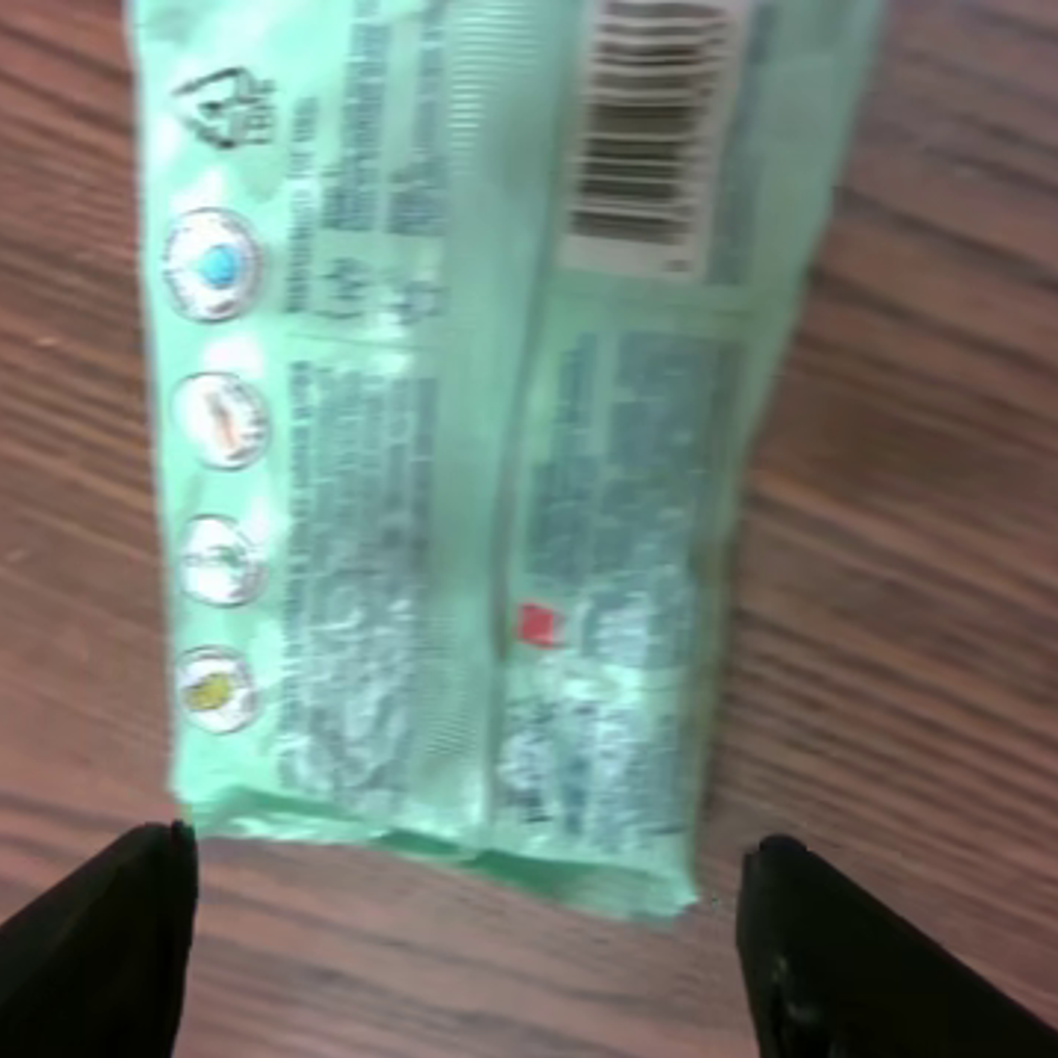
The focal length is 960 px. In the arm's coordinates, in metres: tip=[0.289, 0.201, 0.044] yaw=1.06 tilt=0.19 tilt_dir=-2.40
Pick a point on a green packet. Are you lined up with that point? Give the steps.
Green packet: pixel (450, 477)
Spot straight below the gripper: (526, 659)
Error right in the picture ≈ -0.012 m
Error up in the picture ≈ 0.027 m
Picture right, in the arm's axes = (cos(yaw), sin(yaw)) = (cos(1.06), sin(1.06)) = (0.489, 0.872)
Picture up, in the arm's axes = (-sin(yaw), cos(yaw)) = (-0.872, 0.489)
Move = error right × picture right + error up × picture up = -0.012 × (0.489, 0.872) + 0.027 × (-0.872, 0.489) = (-0.029, 0.003) m
Goal = tip + move = (0.289, 0.201) + (-0.029, 0.003) = (0.260, 0.204) m
Distance to move = √((-0.029)² + 0.003²) = 0.029 m
Lined up (within 0.02 m)? 0.029 ≥ 0.02, so no
